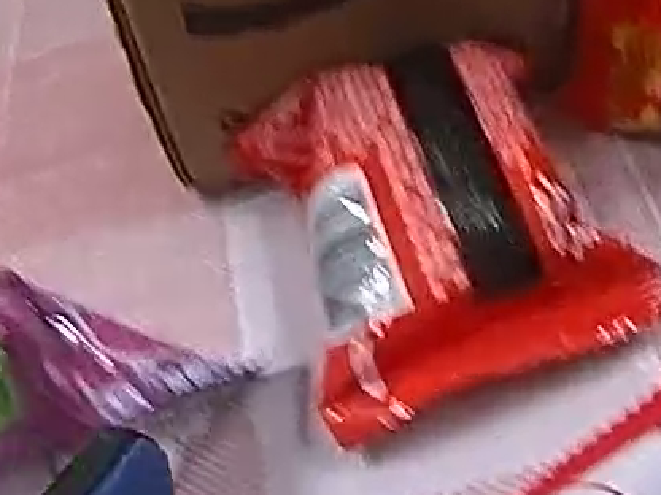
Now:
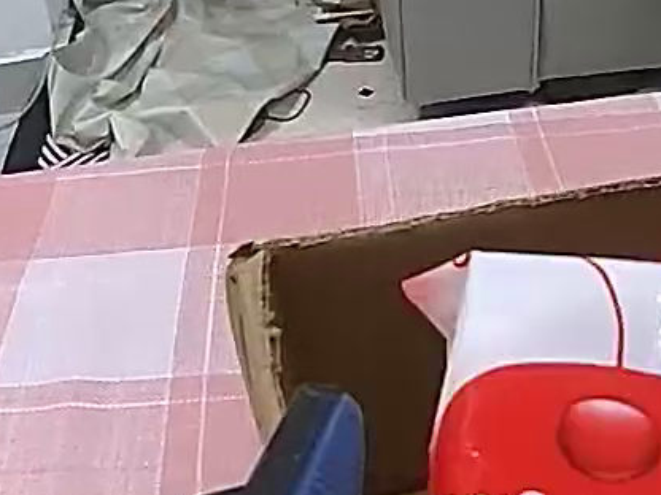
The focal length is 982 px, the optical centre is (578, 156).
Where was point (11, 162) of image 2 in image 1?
out of view
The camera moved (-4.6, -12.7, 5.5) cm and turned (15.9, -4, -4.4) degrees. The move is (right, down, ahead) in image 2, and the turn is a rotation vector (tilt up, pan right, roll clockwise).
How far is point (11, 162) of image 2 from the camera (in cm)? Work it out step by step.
Match in image 1: out of view, so can't triangulate
Depth by eye ≈ 119.4 cm
